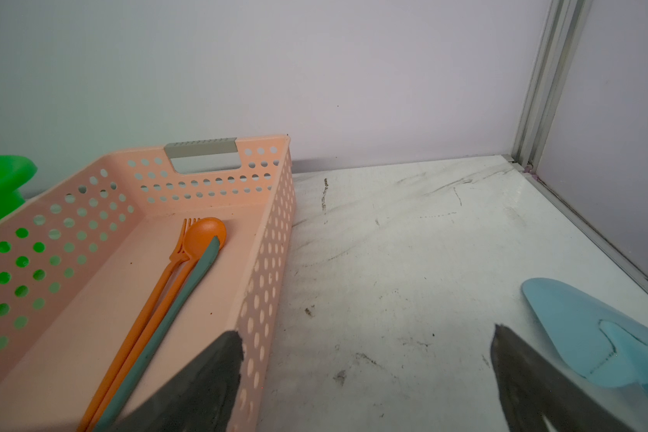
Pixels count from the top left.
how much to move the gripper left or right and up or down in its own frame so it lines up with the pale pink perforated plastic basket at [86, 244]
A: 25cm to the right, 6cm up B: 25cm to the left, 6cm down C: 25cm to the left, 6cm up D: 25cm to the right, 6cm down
B: 25cm to the left, 6cm down
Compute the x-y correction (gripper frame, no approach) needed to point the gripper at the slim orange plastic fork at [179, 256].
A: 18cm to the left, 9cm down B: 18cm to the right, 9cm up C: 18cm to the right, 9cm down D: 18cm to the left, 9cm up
A: 18cm to the left, 9cm down
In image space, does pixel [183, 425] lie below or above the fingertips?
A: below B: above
A: below
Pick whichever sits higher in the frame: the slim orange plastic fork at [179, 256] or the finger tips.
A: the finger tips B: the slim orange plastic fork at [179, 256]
B: the slim orange plastic fork at [179, 256]
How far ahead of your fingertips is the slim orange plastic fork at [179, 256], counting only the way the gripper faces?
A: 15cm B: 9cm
A: 15cm
